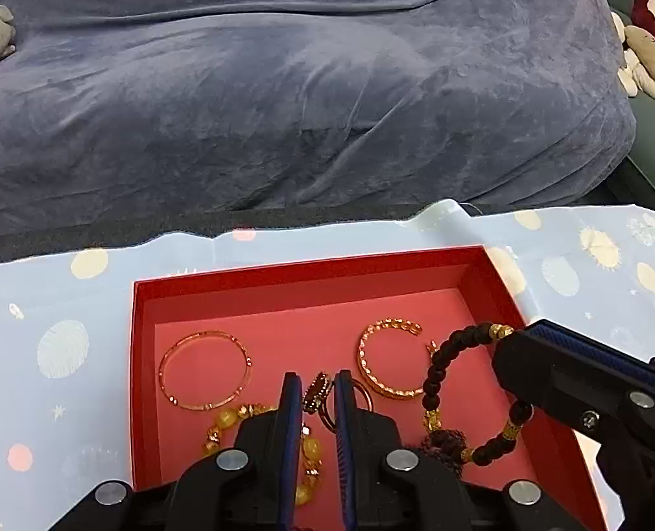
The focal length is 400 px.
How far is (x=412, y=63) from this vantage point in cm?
74.8

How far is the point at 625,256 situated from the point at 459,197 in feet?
1.805

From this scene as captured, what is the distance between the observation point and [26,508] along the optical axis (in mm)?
158

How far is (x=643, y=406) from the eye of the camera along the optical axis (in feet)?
0.200

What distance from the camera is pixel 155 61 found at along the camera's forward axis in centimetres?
63.5

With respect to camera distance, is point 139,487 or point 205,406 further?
point 205,406

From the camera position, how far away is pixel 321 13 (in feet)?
2.886

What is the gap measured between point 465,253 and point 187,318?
0.201m

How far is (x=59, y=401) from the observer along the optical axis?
20.9 cm

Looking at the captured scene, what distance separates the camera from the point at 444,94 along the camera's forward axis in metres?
0.735

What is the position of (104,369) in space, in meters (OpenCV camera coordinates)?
(-0.150, 0.069, 0.231)

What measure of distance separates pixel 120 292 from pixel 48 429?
11.7 centimetres

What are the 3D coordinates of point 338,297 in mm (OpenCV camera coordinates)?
(8, 23, 281)

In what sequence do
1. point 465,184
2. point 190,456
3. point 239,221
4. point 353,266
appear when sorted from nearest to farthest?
1. point 190,456
2. point 353,266
3. point 239,221
4. point 465,184

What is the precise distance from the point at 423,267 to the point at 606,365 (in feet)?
0.631

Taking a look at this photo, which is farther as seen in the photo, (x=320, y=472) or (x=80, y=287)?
(x=80, y=287)

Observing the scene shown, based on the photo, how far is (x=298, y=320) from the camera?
274 mm

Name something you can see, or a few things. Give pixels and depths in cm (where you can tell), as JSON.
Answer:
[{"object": "red tray", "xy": [316, 274], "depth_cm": 25.7}, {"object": "blue-covered sofa", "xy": [250, 86], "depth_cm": 64.7}, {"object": "thin gold bangle", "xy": [206, 370]}, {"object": "dark stone", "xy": [316, 390]}]
